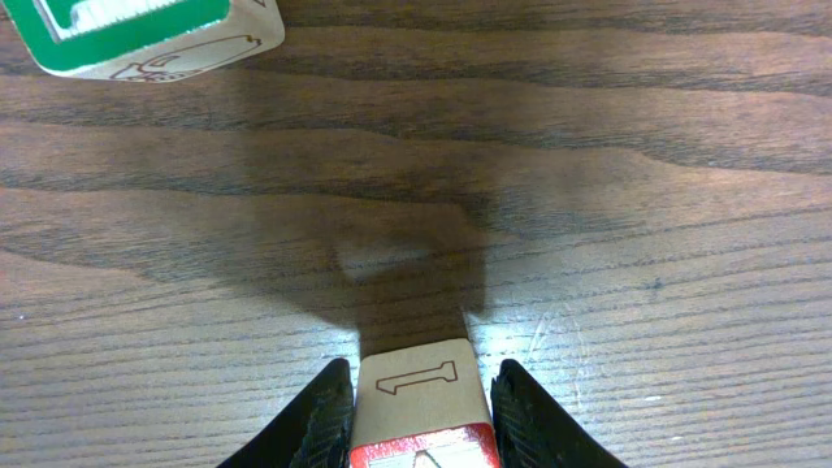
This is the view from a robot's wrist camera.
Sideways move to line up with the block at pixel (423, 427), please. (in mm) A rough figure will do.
2 mm to the right

